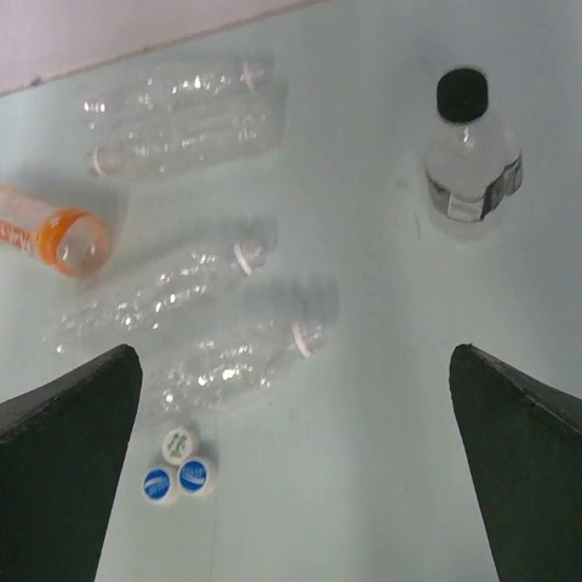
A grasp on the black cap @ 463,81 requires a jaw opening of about 1.1 in.
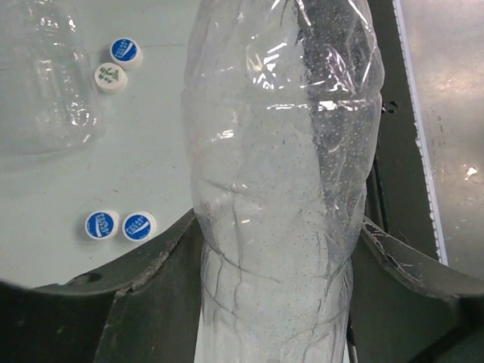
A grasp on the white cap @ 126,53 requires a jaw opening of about 1.2 in.
